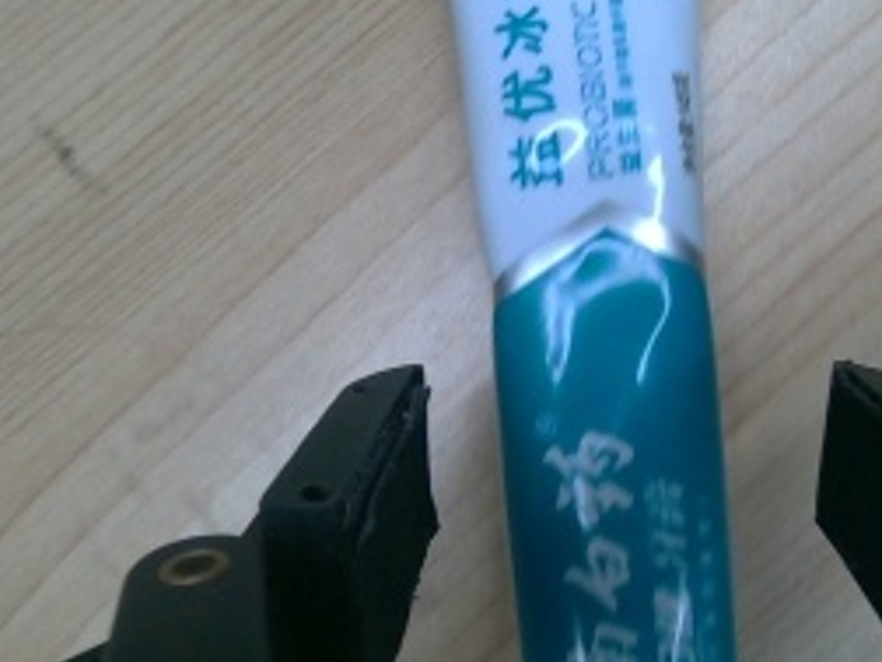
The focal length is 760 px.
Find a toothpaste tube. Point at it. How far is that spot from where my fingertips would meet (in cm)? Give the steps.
Where the fingertips would meet: pixel (615, 421), depth ≈ 11.2 cm
Toothpaste tube: pixel (579, 64), depth ≈ 11.1 cm
Ahead = object depth − fingertip depth = 11.1 − 11.2 = -0.1 cm
Right of the fingertips ≈ -0.5 cm
Down from the fingertips ≈ -5.2 cm
Straight-line distance = √(ahead² + right² + down²) = √((-0.1)² + (-0.5)² + (-5.2)²) = 5.2 cm
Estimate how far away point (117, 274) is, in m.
0.134
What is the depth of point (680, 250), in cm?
10.9
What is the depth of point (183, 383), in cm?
13.3
